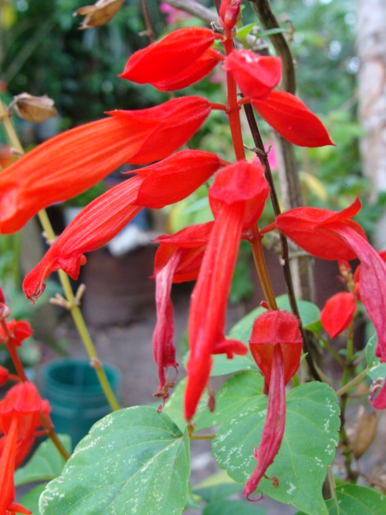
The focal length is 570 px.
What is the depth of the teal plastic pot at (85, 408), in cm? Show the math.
Endpoints: (72, 358), (73, 449)
Real size ≈ 9.9 cm
Size in the image = √((73 − 72)² + (449 − 358)²) = 91 px
Distance = focal length × real size / size in the image = 570 × 9.9 / 91 = 62.0 cm
